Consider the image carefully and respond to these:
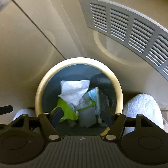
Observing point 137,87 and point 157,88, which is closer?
point 157,88

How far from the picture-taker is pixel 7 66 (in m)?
0.20

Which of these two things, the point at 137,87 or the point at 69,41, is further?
the point at 69,41

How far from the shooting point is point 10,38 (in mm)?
164

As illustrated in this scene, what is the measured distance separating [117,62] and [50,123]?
0.787ft

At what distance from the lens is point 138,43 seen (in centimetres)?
13.6

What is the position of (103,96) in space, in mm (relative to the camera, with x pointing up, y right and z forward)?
(-64, 97, 471)

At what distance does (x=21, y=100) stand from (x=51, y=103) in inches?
4.99

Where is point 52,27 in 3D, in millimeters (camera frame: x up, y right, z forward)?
(170, -94, 245)

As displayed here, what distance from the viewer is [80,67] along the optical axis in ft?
1.11

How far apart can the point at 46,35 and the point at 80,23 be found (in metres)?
0.11

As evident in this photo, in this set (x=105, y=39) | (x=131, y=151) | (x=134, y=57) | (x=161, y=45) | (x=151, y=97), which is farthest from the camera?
(x=151, y=97)

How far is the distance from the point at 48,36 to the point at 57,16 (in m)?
0.07

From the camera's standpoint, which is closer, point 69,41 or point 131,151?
point 131,151

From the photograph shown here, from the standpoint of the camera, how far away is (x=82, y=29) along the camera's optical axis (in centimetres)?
23.0

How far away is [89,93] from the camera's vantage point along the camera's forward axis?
464 millimetres

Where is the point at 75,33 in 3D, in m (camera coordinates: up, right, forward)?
(0.160, -0.026, 0.276)

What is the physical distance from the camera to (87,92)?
1.516ft

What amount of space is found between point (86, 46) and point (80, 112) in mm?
290

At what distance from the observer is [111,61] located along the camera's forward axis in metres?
0.28

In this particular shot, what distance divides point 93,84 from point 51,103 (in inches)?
8.27

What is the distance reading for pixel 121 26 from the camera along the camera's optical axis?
0.432 ft

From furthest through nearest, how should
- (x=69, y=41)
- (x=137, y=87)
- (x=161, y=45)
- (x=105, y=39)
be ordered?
(x=69, y=41) → (x=137, y=87) → (x=105, y=39) → (x=161, y=45)
